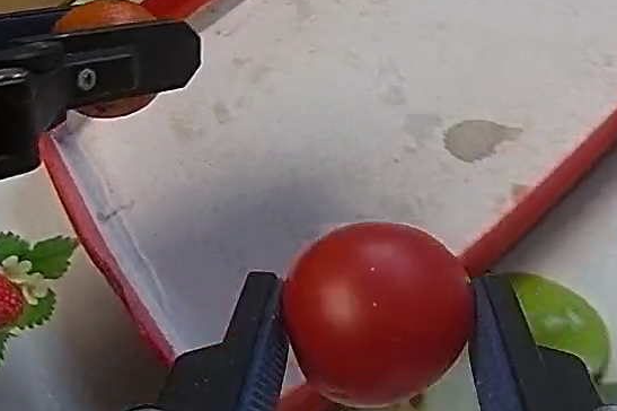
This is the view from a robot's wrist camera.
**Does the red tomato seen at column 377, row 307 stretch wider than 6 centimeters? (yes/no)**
No.

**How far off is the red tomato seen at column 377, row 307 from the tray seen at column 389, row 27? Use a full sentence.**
Measured point to point, the tray seen at column 389, row 27 and the red tomato seen at column 377, row 307 are 20.7 centimeters apart.

